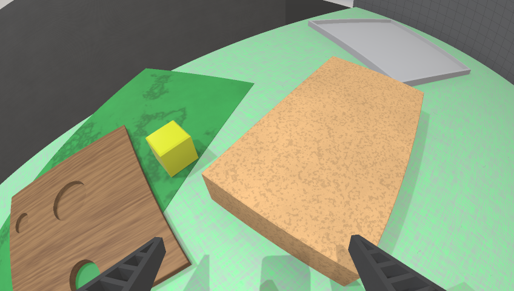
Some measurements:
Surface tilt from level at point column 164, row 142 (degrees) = 0°
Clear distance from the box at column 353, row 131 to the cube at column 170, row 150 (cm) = 4.3 cm
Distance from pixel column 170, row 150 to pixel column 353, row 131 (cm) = 16.0 cm
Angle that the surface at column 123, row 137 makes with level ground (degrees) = 0°
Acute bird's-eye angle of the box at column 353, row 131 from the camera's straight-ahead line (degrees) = 41°
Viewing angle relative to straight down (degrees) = 42°
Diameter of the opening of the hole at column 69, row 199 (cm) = 5.0 cm
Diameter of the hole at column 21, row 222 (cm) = 2.7 cm
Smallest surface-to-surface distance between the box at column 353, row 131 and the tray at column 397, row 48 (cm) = 4.8 cm
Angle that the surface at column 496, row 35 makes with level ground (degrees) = 90°
